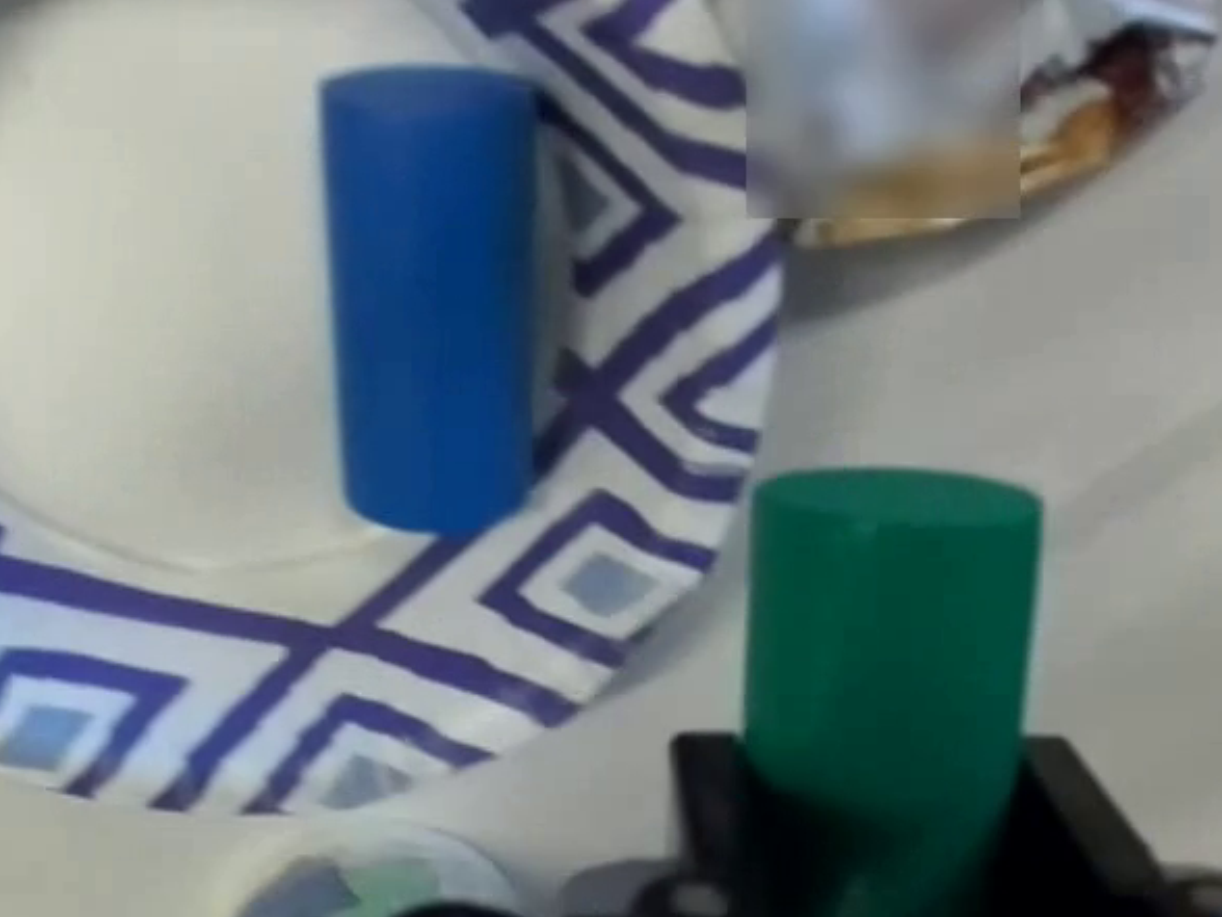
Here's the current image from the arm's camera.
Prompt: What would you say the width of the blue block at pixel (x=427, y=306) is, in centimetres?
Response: I'd estimate 2.8 cm.

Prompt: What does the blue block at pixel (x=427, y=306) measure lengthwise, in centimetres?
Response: It comes to about 6.5 cm.

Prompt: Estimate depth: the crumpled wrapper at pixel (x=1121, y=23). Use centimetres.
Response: About 18.8 cm from the camera.

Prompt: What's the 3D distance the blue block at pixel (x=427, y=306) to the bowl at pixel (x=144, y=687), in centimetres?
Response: It comes to 7.5 cm.

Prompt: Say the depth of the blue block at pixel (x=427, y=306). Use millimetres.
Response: That's 209 mm.

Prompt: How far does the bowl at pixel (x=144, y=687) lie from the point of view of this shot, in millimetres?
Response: Roughly 236 mm from the viewpoint.

